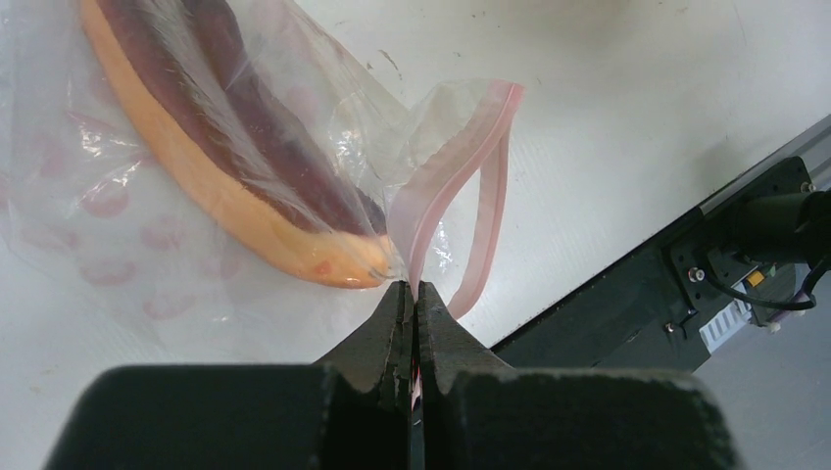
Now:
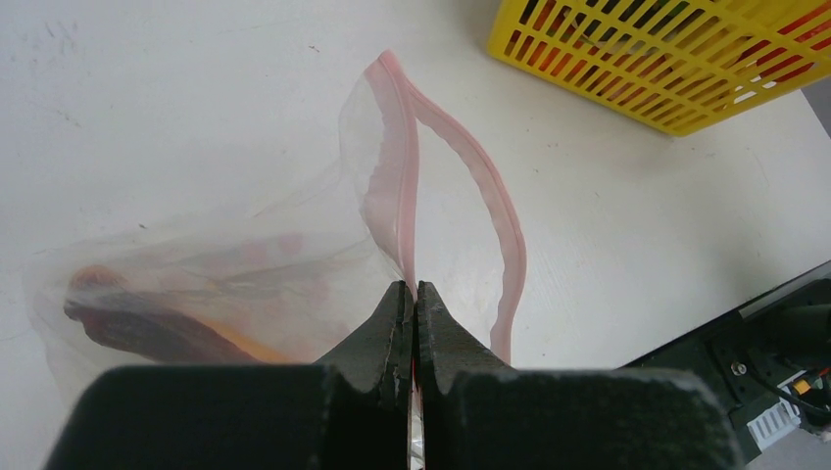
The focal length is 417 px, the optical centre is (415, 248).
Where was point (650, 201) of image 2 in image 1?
[606, 79]
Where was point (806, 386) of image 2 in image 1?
[760, 276]
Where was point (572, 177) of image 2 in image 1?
[506, 55]
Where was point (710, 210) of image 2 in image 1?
[678, 84]
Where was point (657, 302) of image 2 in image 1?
[611, 209]
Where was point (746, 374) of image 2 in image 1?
[703, 280]
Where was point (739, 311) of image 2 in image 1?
[700, 208]
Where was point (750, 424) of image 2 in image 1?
[702, 329]
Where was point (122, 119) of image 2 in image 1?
out of view
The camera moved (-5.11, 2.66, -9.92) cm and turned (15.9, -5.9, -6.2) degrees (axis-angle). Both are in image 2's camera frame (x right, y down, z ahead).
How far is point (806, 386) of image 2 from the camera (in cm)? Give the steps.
In image 1: (760, 276)
Lens distortion: too large to triangulate
Estimated depth ≈ 44.7 cm
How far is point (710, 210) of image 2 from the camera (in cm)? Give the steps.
In image 1: (678, 84)
Lens distortion: too large to triangulate
Estimated depth ≈ 47.0 cm
